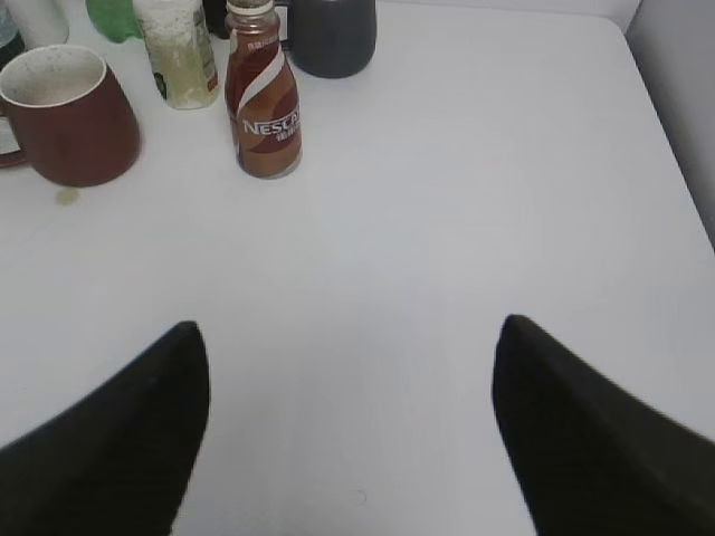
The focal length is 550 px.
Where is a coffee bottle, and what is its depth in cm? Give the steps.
Position in the image: (261, 92)
Opposite edges: (226, 91), (295, 85)
Size in the image = sqrt((295 - 226)^2 + (91 - 85)^2) = 69 px
Real size ≈ 4.9 cm
Distance = focal length * real size / size in the image = 550 * 4.9 / 69 = 39.1 cm
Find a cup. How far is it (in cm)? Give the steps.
Position in the image: (91, 133)
Opposite edges: (69, 45), (69, 185)
Size in the image = 185 - 45 = 140 px
Real size ≈ 10.8 cm
Distance = focal length * real size / size in the image = 550 * 10.8 / 140 = 42.4 cm
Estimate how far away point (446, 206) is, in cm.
44.8
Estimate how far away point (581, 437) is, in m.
0.082
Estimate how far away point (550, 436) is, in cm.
9.3
